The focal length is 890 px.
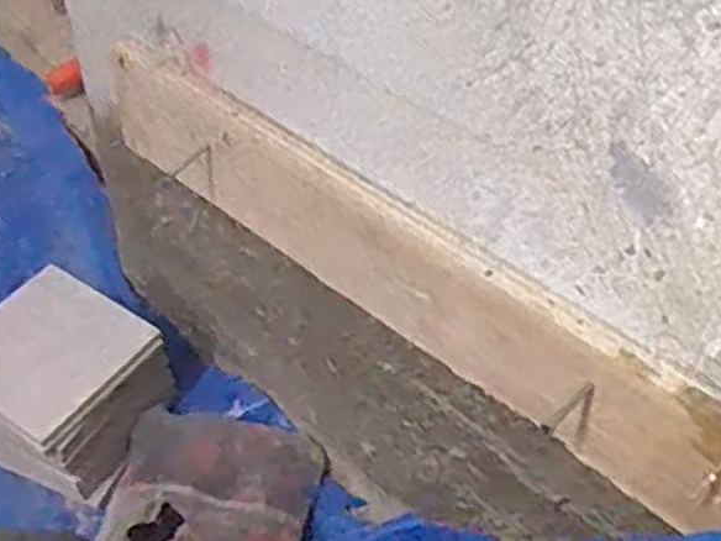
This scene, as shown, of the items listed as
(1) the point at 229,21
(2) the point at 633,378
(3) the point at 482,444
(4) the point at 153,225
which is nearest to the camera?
(2) the point at 633,378

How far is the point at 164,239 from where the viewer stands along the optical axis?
0.81 m

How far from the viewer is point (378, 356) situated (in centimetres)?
69.1

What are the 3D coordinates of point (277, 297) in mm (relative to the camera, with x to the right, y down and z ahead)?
(-70, 22, 742)

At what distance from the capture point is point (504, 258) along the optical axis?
0.53m

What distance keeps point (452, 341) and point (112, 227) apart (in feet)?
1.53

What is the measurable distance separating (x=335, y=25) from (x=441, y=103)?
0.08 meters

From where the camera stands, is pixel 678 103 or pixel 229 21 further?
pixel 229 21

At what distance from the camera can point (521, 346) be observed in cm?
53.2

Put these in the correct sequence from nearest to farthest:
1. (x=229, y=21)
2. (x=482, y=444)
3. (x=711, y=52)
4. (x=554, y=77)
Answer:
(x=711, y=52) < (x=554, y=77) < (x=229, y=21) < (x=482, y=444)

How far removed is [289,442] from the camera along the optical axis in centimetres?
81.9

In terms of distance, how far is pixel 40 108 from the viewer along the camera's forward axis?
109.8 cm

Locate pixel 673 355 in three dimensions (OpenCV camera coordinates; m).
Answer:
(0.166, 0.045, 0.483)

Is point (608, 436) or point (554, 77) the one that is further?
point (608, 436)

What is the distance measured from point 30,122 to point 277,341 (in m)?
0.52

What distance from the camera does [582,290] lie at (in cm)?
50.3

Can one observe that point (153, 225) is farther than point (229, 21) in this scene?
Yes

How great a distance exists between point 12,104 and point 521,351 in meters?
0.83

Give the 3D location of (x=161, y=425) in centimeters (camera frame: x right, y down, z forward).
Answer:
(-18.4, 14.3, 81.2)

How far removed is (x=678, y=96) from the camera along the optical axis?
1.310 feet

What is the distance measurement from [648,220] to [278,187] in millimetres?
272

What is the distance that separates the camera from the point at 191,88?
638mm

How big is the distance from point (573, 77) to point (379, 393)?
1.181ft
